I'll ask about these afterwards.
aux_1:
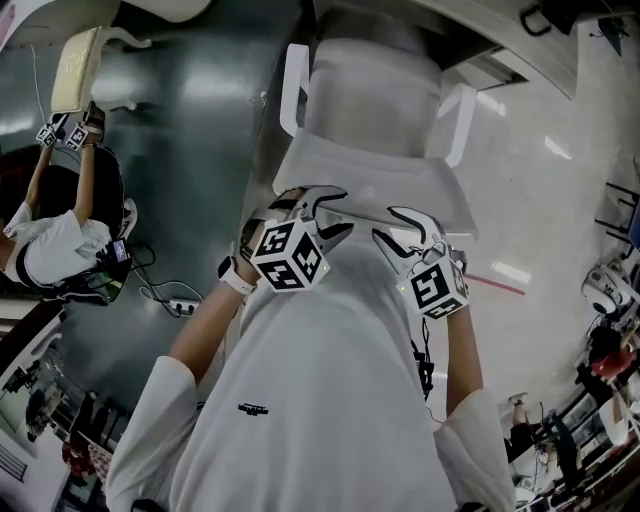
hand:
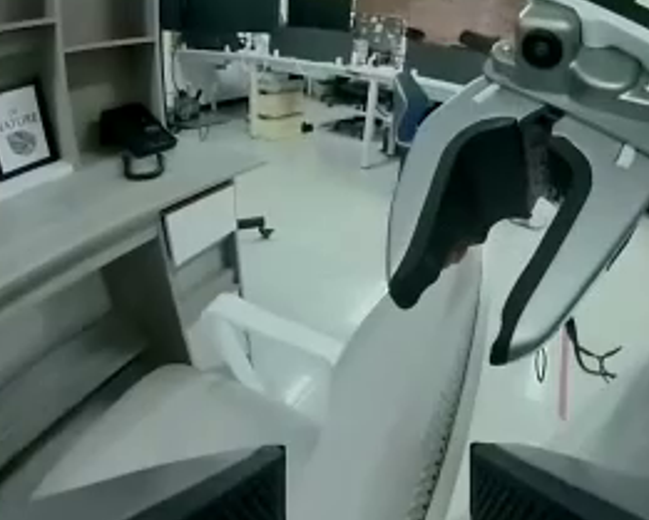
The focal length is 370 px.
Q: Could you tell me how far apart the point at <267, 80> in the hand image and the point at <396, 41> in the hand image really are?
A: 1.2 m
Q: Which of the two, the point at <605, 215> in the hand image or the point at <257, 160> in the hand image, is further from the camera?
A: The point at <257, 160> in the hand image
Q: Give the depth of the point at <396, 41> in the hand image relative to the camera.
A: 2.6 m
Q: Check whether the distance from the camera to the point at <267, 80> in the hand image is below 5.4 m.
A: Yes
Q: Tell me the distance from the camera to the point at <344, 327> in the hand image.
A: 1.5 m
